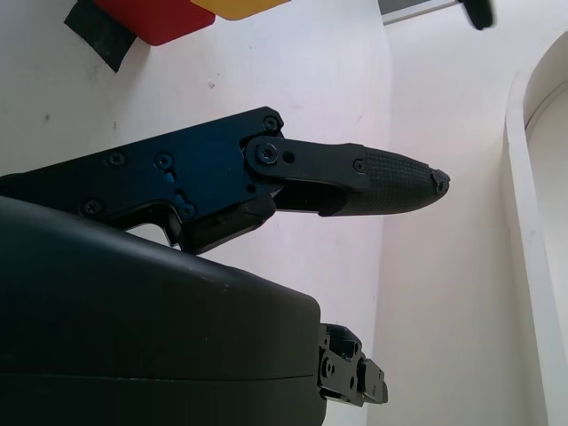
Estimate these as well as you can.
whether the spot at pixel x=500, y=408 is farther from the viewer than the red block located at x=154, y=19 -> yep
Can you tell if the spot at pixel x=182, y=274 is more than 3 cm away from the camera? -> yep
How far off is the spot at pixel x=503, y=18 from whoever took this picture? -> 87.9 cm
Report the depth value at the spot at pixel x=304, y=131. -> 34.6 cm
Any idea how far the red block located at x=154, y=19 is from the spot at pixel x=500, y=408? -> 62.2 cm
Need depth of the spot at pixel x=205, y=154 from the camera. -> 8.4 cm
